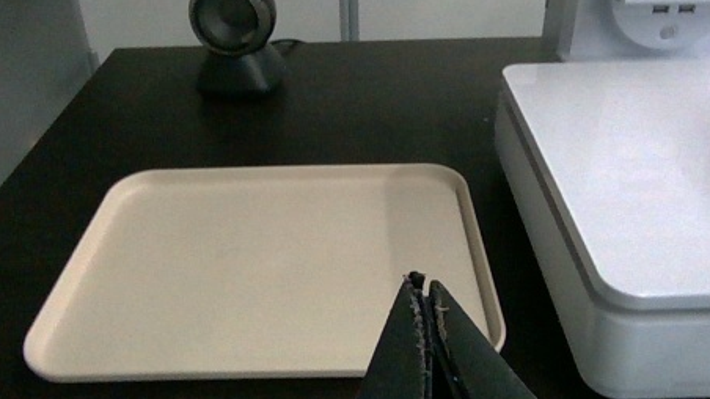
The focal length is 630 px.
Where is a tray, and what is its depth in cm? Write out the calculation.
Position in the image: (203, 274)
Endpoints: (60, 276), (487, 268)
Span in the image = sqrt((487 - 60)^2 + (276 - 268)^2) = 427 px
Physical span: about 30.4 cm
Depth = focal length * physical span / span in the image = 630 * 30.4 / 427 = 44.9 cm
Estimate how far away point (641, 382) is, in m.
0.337
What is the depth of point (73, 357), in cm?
39.8
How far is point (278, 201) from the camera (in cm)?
53.2
